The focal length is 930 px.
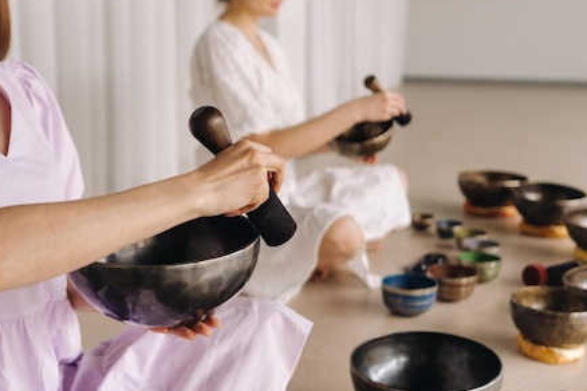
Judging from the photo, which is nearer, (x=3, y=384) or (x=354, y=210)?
(x=3, y=384)

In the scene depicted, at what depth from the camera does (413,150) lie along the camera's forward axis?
17.1 feet

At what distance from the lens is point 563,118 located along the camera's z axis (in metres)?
6.50

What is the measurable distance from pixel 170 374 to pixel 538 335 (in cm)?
114

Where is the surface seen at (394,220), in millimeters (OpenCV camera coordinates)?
(365, 90, 3375)

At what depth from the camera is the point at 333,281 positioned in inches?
118

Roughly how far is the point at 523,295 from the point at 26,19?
5.80 feet

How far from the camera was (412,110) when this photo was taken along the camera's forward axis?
22.6ft

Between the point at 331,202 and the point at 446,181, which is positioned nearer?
the point at 331,202

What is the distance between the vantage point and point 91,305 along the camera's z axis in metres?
1.42

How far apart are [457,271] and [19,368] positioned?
71.1 inches

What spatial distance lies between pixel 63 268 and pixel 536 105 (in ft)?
21.3

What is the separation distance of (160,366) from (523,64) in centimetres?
769

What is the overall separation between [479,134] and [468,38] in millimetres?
3273

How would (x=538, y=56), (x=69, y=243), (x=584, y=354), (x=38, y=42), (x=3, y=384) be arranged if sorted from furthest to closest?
(x=538, y=56)
(x=38, y=42)
(x=584, y=354)
(x=3, y=384)
(x=69, y=243)

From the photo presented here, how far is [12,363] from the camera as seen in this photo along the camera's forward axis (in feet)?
4.43

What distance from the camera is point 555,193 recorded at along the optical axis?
3589 mm

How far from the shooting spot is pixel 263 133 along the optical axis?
2895 mm

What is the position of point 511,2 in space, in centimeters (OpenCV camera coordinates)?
(202, -180, 869)

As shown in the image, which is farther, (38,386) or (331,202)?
(331,202)

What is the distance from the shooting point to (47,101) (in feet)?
5.29

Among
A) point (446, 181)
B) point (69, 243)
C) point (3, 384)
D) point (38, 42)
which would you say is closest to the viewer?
point (69, 243)

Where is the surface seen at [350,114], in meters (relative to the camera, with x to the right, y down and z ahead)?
(0.17, -0.25, 2.84)
